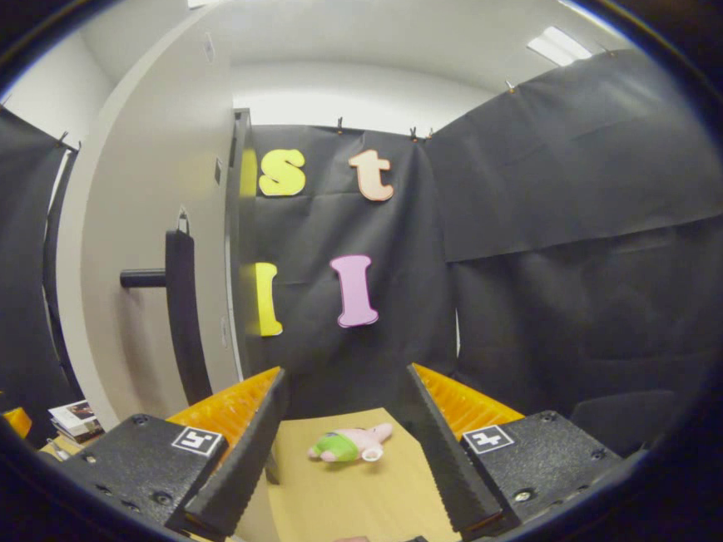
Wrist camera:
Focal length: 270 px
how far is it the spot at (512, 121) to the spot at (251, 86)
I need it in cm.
About 133.6 centimeters
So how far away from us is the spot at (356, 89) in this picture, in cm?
About 120.3 centimeters
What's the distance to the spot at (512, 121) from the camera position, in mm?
About 702 millimeters
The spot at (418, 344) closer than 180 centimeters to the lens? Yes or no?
Yes
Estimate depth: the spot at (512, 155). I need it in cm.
About 75.3 centimeters
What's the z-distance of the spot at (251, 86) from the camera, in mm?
About 1060 millimeters
